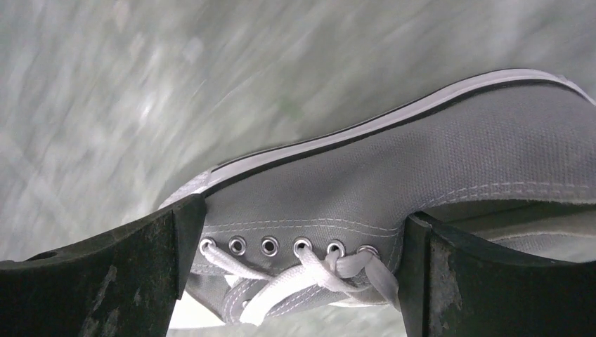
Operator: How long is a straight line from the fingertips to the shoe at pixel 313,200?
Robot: 0.023 m
